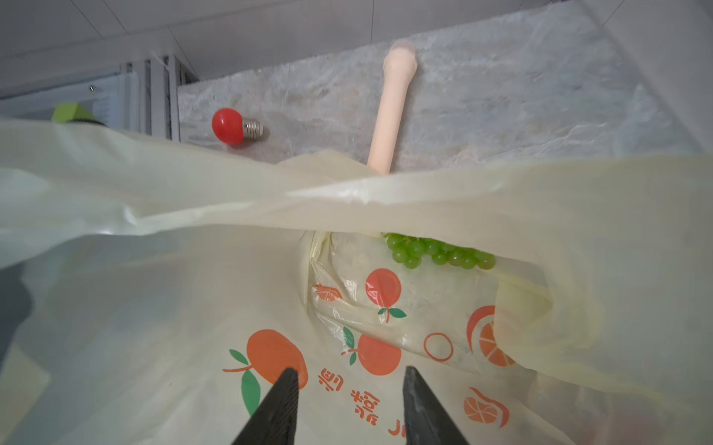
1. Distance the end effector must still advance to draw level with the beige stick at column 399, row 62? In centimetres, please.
35.5 centimeters
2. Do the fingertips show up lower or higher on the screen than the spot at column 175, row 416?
higher
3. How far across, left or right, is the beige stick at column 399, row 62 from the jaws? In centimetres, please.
right by 7.1 centimeters
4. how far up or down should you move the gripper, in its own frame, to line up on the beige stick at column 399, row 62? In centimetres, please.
up by 13.2 centimeters
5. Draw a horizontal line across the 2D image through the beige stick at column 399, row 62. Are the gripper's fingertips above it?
no
